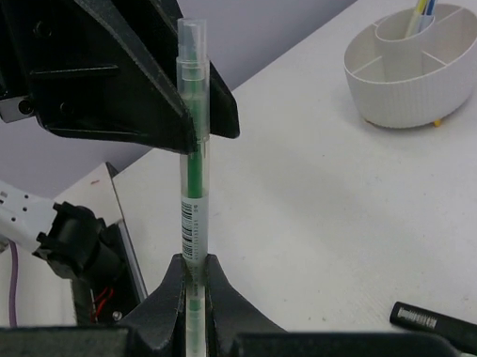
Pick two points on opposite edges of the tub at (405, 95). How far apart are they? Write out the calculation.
Real span ≈ 14.1 cm
Edges: (408, 9), (420, 125)
Apparent span = sqrt((420 - 408)^2 + (125 - 9)^2) = 117 px
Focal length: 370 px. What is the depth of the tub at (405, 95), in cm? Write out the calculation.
Depth = focal length * real span / apparent span = 370 * 14.1 / 117 = 44.6 cm
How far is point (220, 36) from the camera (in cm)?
71.0
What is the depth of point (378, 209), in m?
0.444
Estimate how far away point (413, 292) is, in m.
0.372
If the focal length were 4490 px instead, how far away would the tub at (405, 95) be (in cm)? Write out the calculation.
Depth = focal length * real span / apparent span = 4490 * 14.1 / 117 = 541.1 cm
